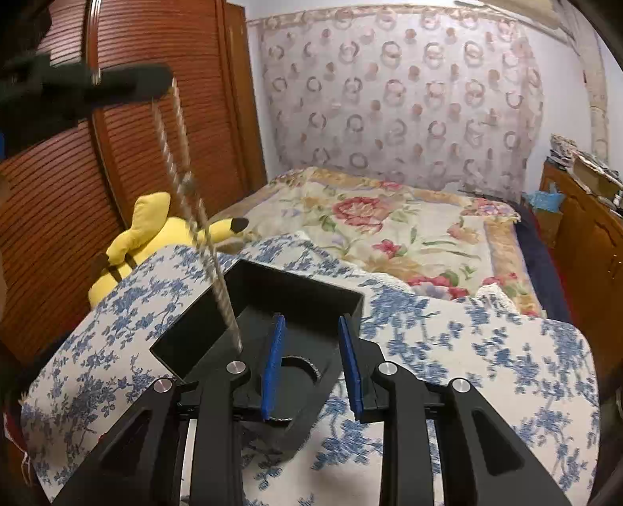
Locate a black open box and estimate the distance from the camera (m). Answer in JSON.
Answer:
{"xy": [297, 299], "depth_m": 0.217}

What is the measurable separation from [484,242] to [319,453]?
0.917 meters

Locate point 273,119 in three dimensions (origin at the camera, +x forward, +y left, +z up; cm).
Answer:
(195.9, 33.8, 120.7)

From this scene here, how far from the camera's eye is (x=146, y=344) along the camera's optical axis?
0.221 metres

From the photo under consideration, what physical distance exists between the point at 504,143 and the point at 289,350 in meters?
2.009

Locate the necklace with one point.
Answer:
(194, 216)

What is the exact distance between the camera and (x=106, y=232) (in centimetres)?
64.2

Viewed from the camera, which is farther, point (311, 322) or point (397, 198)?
point (397, 198)

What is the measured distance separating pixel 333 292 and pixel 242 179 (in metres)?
1.225

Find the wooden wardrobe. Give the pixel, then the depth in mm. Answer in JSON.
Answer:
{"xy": [127, 152], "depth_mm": 626}

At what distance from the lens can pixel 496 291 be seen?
0.537 meters

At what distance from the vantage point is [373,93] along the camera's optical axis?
1.528m

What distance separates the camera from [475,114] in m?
1.267

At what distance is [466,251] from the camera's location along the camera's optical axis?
73.2 centimetres

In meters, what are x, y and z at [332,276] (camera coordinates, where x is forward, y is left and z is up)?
(0.634, -0.054, -0.061)

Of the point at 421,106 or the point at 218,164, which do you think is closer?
the point at 218,164

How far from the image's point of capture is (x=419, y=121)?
1510 mm

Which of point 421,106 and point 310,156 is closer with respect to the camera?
point 421,106

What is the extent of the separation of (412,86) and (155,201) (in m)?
1.783

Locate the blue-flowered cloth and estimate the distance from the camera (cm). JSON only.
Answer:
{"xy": [452, 351], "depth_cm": 18.4}

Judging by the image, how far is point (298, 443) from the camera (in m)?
0.129
